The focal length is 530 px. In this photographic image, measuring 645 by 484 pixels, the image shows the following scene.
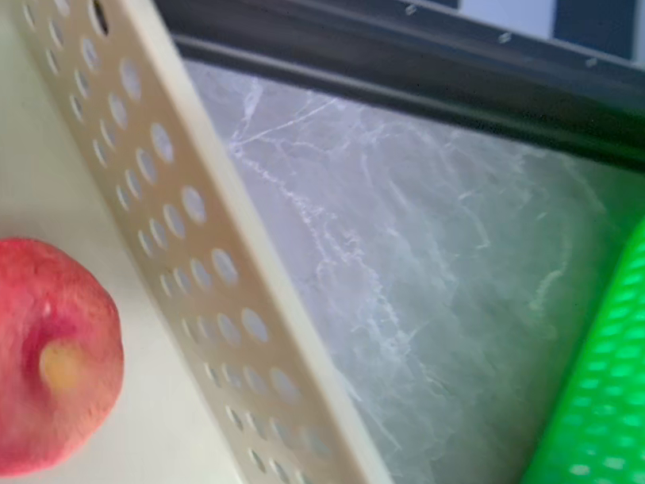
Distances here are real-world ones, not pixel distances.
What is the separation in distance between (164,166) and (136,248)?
0.051 meters

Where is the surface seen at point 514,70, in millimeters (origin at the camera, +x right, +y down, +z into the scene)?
(60, -53, 219)

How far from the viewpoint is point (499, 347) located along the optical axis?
9.77 inches

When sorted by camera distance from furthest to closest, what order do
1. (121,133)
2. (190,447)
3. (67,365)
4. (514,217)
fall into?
(514,217) > (190,447) > (121,133) > (67,365)

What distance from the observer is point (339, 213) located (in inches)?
8.68

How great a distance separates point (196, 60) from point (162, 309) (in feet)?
0.288

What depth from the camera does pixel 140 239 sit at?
0.517 ft

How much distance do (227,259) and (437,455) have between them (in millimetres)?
146

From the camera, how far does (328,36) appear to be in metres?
0.196

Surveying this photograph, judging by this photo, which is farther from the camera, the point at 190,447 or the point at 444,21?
the point at 444,21

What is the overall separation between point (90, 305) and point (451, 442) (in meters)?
0.165

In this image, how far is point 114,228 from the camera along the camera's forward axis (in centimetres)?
17.2

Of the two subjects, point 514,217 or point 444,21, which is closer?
point 444,21

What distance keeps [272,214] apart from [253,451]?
0.082 meters

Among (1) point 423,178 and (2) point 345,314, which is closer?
(2) point 345,314

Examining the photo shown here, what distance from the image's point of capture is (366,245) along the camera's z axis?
0.737ft

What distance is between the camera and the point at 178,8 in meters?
0.176

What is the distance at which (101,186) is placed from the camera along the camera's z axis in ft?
0.552

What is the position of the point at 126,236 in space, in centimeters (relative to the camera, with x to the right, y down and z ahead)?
(-6.4, -0.3, 17.0)

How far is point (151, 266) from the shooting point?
0.163 m

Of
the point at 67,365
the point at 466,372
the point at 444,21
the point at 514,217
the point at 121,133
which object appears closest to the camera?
the point at 67,365

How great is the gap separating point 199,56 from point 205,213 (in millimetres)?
101

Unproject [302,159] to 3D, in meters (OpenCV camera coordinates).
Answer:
(-0.009, -0.029, 0.216)
